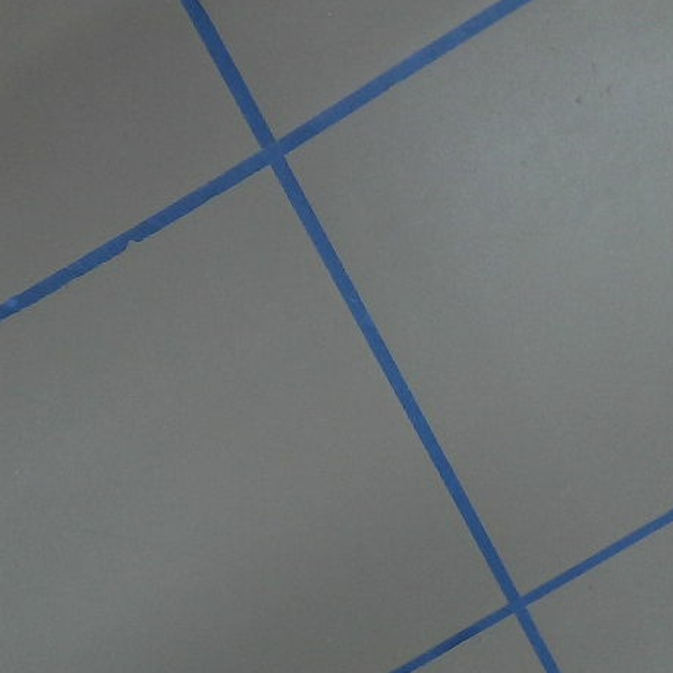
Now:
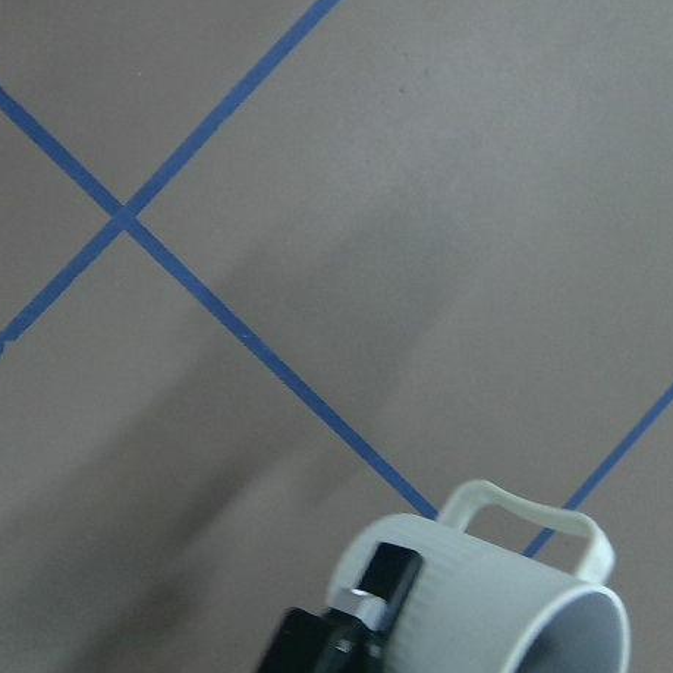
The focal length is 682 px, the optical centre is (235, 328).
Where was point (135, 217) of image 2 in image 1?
[284, 155]
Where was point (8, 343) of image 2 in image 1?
[131, 243]
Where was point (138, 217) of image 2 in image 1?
[286, 156]
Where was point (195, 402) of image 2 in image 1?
[286, 348]
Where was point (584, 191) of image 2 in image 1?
out of view
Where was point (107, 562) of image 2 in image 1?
[162, 472]
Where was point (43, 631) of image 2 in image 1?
[86, 516]
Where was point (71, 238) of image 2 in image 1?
[218, 158]
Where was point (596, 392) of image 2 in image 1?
[668, 450]
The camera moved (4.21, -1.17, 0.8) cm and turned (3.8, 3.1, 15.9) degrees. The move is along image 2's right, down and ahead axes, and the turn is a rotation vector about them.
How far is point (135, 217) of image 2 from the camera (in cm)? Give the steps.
Same point in image 1: (284, 155)
Lens distortion: small
Corrected for the turn = (284, 155) rotated by (-3.8, -3.1, -15.9) degrees = (205, 200)
Parallax in x = 205 - 135 = 70 px
Pixels from centre = 205 - 235 = -30 px
Depth = (focal length × move right - pixels from centre × move ahead) / parallax = (682 × 4.21 - (-30) × 0.8) / 70 = (2871.22 - (-24)) / 70 = 2895.22 / 70 = 41.4 cm
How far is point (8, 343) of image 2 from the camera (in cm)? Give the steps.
Same point in image 1: (131, 243)
Lens distortion: small
Corrected for the turn = (131, 243) rotated by (-3.8, -3.1, -15.9) degrees = (81, 324)
Parallax in x = 81 - 8 = 73 px
Pixels from centre = 81 - 235 = -154 px
Depth = (focal length × move right - pixels from centre × move ahead) / parallax = (682 × 4.21 - (-154) × 0.8) / 73 = (2871.22 - (-123.2)) / 73 = 2994.42 / 73 = 41.0 cm
